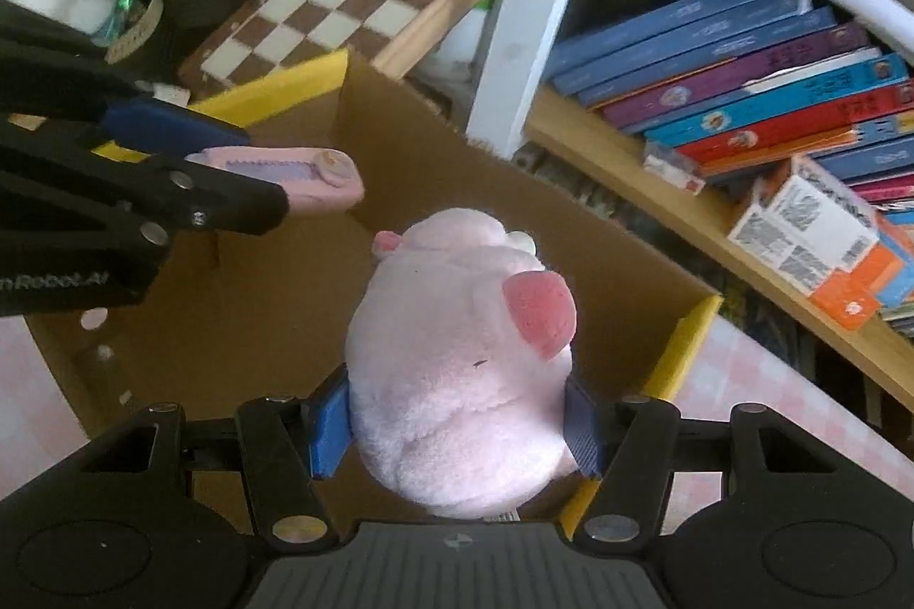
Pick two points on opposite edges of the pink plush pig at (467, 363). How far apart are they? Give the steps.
True size ≈ 5.3 cm
Edges: (345, 361), (571, 366)
Size in the image = √((571 - 345)² + (366 - 361)²) = 226 px
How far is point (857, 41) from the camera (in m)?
0.288
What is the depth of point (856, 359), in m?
0.338
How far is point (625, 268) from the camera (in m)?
0.235
